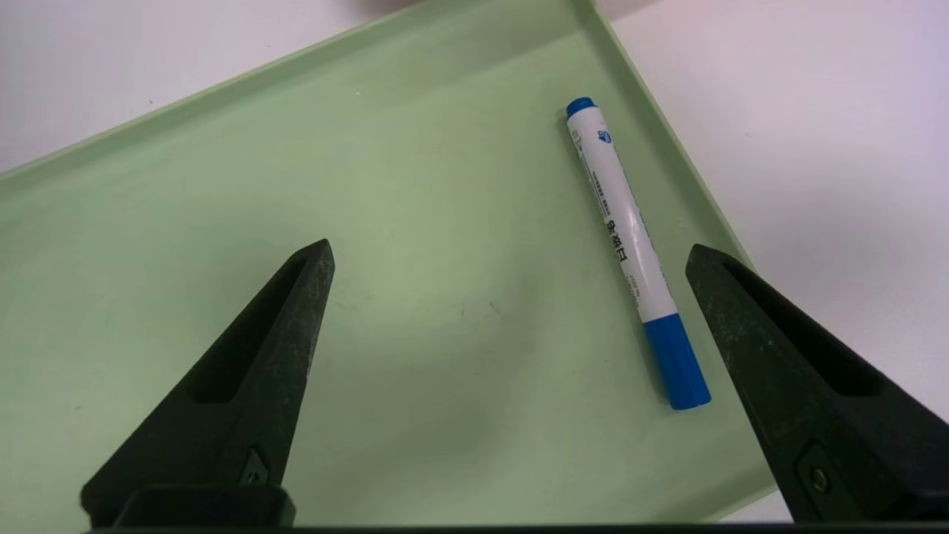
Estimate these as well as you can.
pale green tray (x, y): (223, 185)
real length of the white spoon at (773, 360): White spoon not found.
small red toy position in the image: Not in the image.
